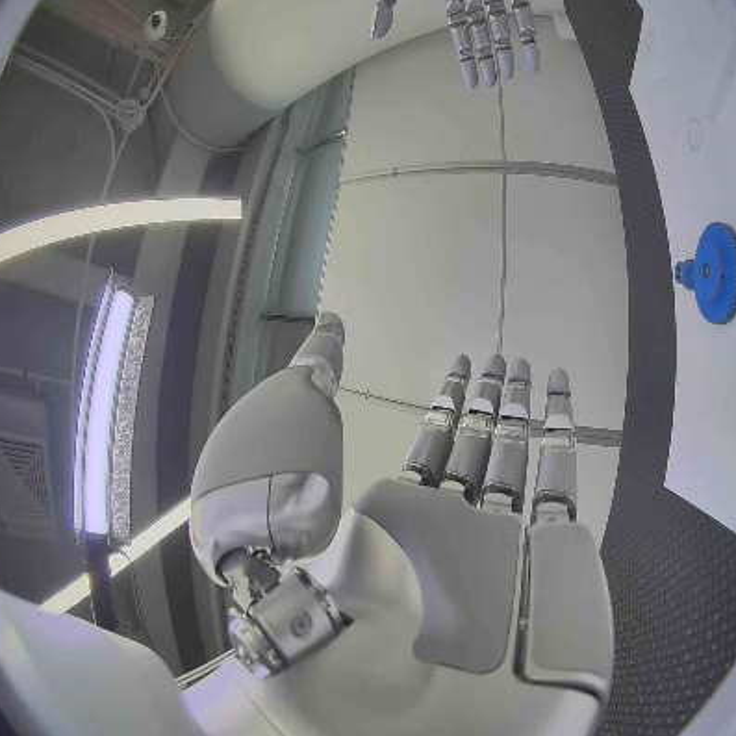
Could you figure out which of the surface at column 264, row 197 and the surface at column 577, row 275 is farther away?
The surface at column 264, row 197.
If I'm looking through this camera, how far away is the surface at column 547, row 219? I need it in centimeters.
72 cm.
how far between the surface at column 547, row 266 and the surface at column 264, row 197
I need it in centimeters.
171 cm.
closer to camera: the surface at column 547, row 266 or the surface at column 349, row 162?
The surface at column 547, row 266.
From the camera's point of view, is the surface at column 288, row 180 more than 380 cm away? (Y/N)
N.
